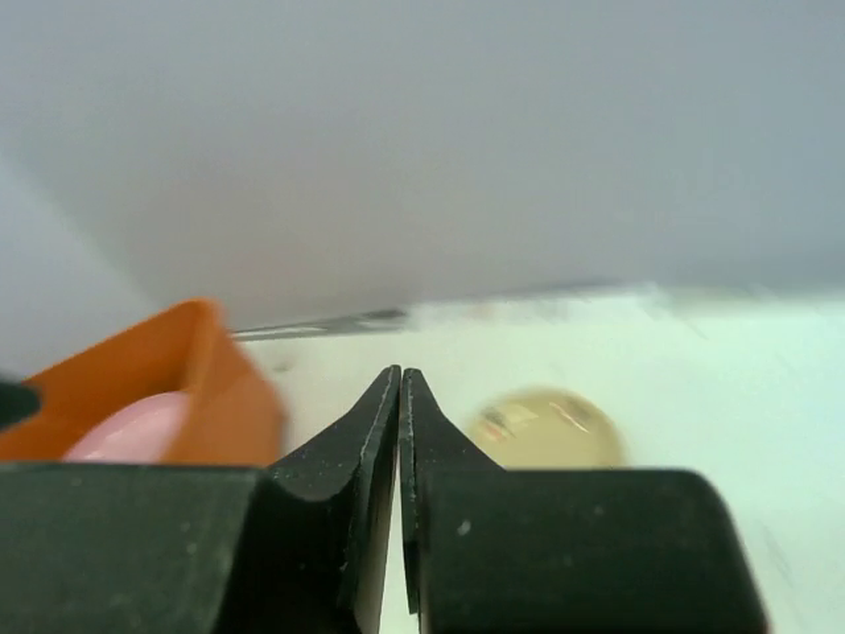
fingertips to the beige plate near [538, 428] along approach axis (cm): 14.4
